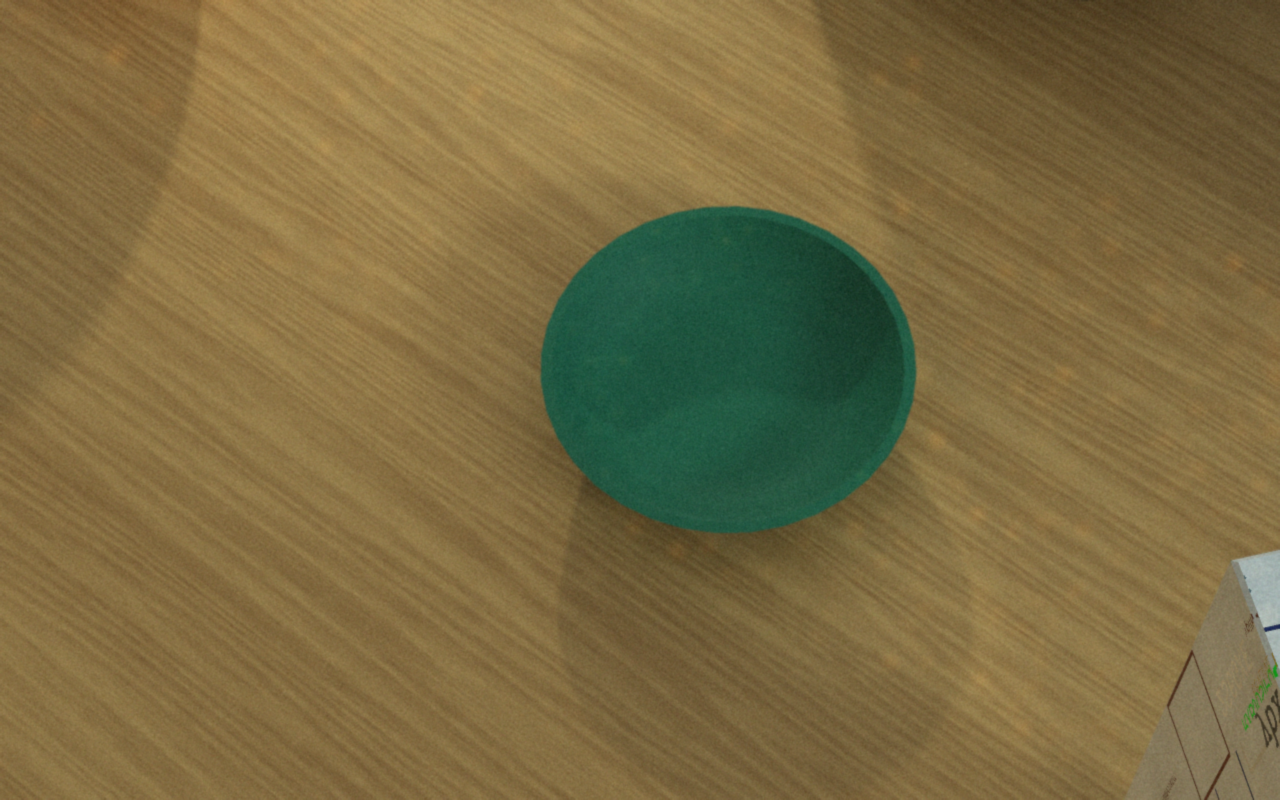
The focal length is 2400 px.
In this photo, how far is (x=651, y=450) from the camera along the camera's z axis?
0.62 metres

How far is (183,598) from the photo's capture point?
23.95 inches

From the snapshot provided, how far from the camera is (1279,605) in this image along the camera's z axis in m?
0.36

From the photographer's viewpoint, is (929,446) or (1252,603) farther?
(929,446)

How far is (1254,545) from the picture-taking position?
0.61 metres

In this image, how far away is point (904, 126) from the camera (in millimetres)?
672

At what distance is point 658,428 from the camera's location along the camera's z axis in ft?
2.04

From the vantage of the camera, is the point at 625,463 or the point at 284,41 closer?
the point at 625,463

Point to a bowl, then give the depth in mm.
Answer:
[728,369], 631 mm

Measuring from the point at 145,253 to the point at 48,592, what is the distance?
102mm

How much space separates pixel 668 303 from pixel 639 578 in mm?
78

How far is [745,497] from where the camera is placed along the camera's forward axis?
2.005ft

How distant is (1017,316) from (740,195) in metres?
0.08

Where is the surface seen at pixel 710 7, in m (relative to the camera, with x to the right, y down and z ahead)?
(0.020, -0.113, 0.693)

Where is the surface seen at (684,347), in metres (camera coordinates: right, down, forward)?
(0.012, -0.014, 0.635)

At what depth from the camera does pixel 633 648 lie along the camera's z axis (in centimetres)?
59.8

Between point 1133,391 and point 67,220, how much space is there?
0.29 metres

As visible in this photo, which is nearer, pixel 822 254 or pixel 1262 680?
pixel 1262 680
